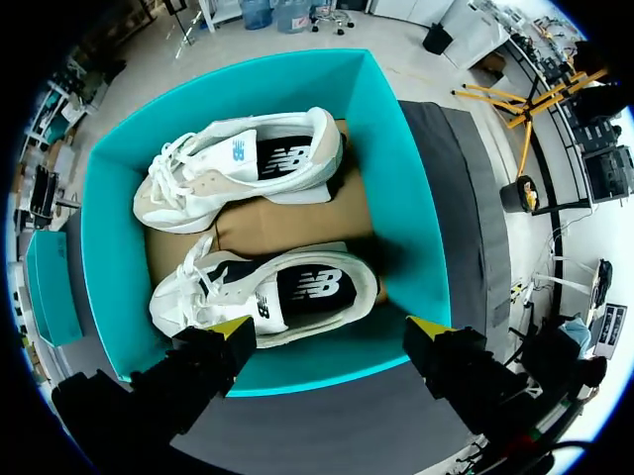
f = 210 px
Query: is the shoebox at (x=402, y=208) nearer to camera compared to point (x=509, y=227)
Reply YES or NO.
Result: YES
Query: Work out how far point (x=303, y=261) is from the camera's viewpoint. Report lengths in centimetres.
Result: 18.0cm
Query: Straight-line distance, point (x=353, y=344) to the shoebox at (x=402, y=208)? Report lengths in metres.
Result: 0.137m
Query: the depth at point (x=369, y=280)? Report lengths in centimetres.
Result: 15.8cm
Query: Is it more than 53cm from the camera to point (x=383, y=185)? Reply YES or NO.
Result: NO
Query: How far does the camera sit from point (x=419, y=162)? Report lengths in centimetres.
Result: 14.5cm
